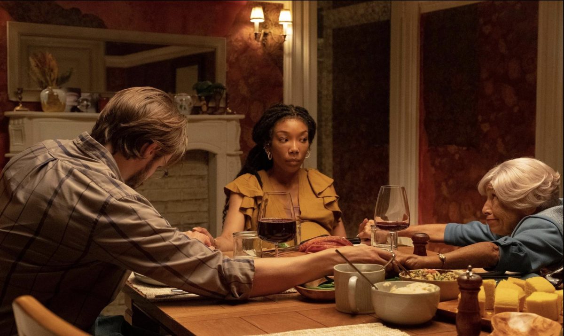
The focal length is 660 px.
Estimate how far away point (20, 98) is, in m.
4.641
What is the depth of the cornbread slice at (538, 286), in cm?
145.7
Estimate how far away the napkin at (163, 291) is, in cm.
169.6
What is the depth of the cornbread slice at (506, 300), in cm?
140.8
